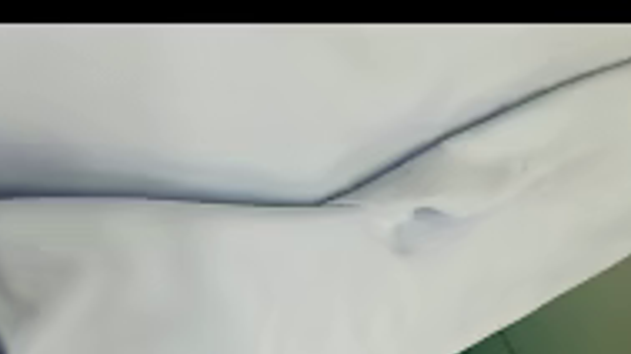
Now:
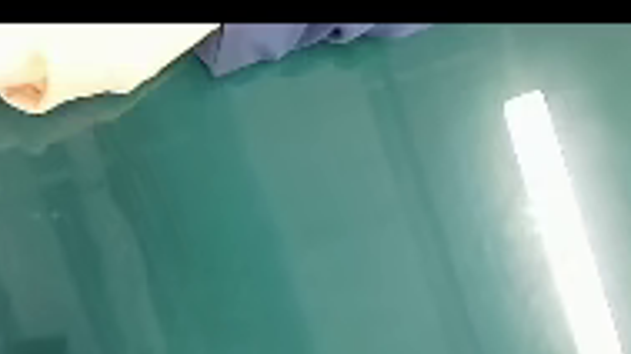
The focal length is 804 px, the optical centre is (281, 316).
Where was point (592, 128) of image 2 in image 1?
out of view
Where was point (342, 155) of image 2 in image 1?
out of view
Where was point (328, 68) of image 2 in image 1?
out of view
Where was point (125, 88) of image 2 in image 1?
out of view
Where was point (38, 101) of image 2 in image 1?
out of view
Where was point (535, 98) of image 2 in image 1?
out of view
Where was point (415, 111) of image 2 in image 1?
out of view
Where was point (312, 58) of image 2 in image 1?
out of view
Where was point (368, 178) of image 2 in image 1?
out of view
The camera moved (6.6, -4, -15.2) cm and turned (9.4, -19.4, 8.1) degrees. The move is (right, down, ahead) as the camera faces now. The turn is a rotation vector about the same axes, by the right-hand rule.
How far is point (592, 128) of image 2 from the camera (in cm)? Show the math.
Match in image 1: out of view, so can't triangulate
Depth ≈ 49.3 cm
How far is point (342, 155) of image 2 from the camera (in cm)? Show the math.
Match in image 1: out of view, so can't triangulate
Depth ≈ 44.4 cm
